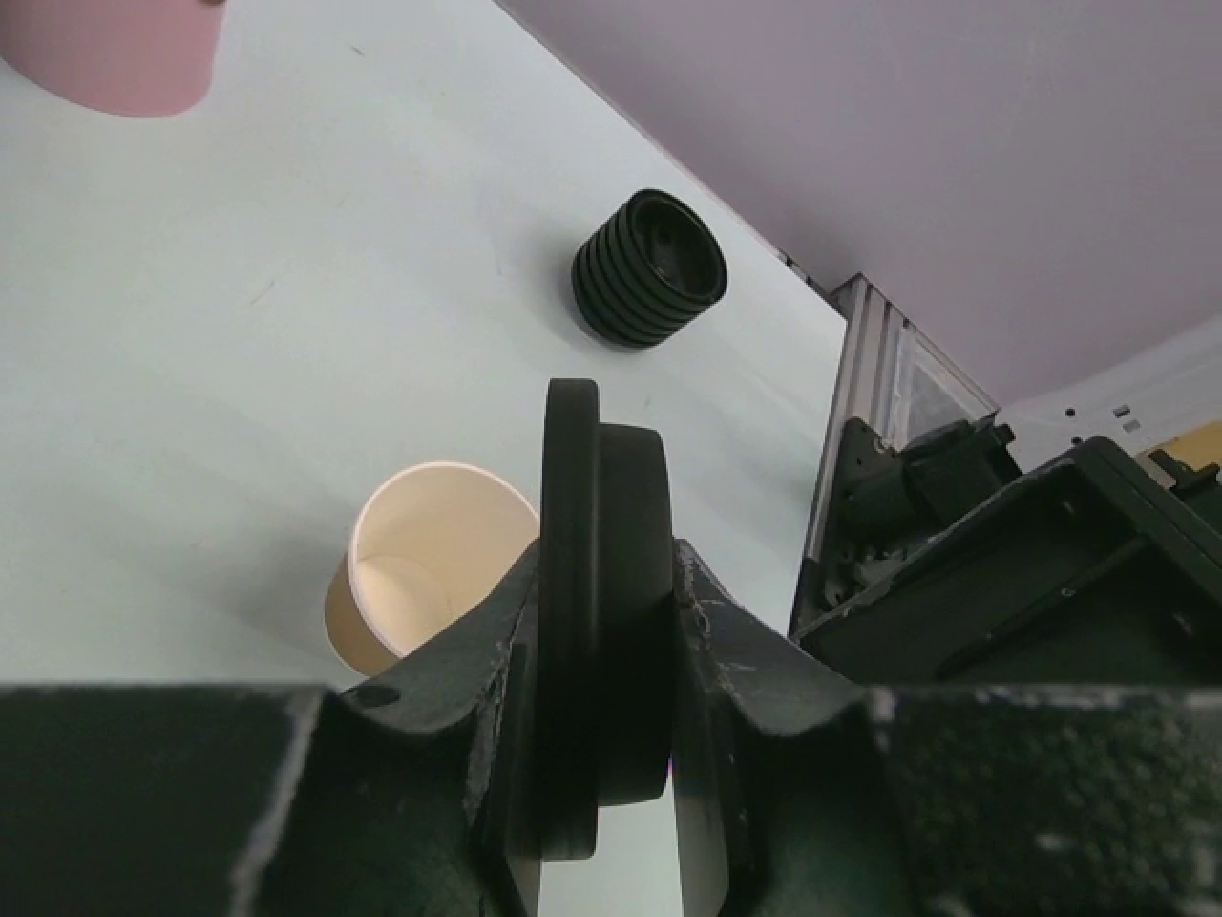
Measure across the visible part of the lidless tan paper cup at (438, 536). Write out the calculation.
Actual size ≈ 10.5 cm
Edge pixels: (333, 643), (497, 478)
Apparent size = √((497 - 333)² + (643 - 478)²) = 233 px
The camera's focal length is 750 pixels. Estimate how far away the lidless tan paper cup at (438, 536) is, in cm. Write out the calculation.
Depth = focal length · actual size / apparent size = 750 · 10.5 / 233 = 33.8 cm
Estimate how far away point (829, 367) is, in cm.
69.2
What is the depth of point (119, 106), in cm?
38.5
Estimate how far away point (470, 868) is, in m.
0.06
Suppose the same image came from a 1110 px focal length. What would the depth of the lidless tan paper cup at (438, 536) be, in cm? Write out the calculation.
Depth = focal length · actual size / apparent size = 1110 · 10.5 / 233 = 50.0 cm
